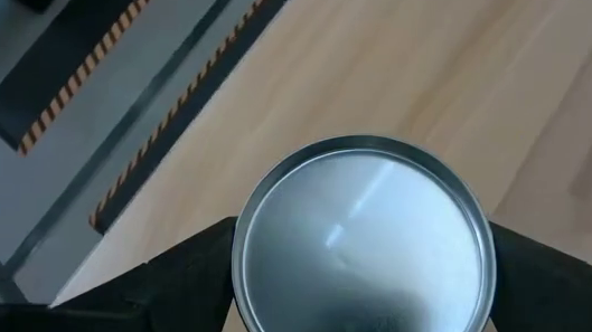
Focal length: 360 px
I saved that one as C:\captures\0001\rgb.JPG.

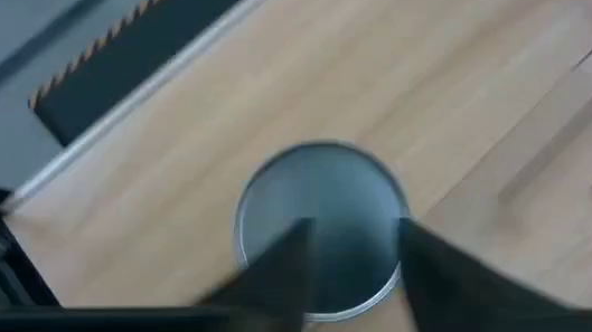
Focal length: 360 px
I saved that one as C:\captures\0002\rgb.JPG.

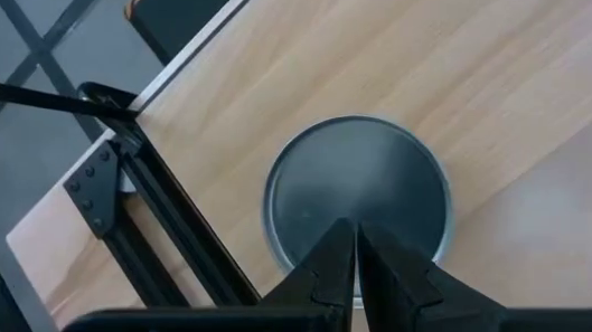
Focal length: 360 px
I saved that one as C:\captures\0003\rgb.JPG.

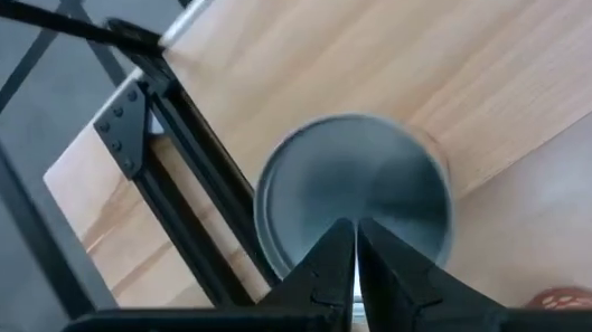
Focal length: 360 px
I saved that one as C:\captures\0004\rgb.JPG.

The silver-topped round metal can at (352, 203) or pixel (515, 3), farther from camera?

Pixel (515, 3).

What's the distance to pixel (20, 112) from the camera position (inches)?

62.9 inches.

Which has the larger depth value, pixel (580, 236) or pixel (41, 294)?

Pixel (41, 294).

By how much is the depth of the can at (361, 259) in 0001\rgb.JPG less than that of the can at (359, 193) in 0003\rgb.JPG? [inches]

1.2 inches.

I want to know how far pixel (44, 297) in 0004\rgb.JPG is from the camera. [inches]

65.2 inches.

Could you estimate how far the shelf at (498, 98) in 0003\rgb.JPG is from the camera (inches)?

7.8 inches.

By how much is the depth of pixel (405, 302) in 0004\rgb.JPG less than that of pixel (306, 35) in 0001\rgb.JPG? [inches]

7.8 inches.

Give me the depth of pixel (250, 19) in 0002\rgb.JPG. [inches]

10.9 inches.

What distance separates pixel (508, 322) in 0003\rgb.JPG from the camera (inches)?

1.3 inches.

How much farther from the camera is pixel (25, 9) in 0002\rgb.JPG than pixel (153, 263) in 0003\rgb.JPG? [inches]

43.7 inches.

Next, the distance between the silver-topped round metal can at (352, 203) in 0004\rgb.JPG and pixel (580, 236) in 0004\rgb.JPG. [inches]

7.1 inches.

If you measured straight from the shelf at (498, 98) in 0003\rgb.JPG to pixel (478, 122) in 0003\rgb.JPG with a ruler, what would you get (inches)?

0.7 inches.

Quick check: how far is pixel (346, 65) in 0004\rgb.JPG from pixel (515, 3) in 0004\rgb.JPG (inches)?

3.7 inches.

